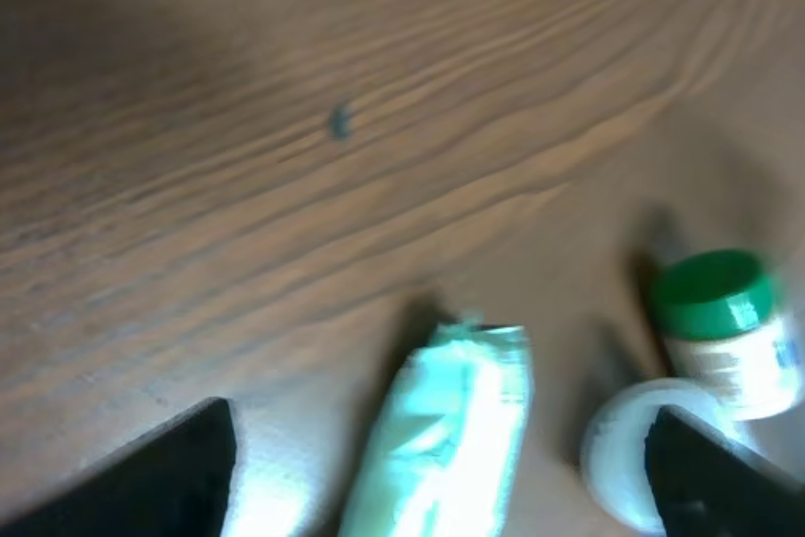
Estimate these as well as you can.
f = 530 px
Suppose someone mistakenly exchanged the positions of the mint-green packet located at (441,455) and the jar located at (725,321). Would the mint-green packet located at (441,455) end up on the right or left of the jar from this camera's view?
right
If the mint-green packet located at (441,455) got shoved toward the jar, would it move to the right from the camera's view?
yes
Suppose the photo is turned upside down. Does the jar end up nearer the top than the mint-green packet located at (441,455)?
no
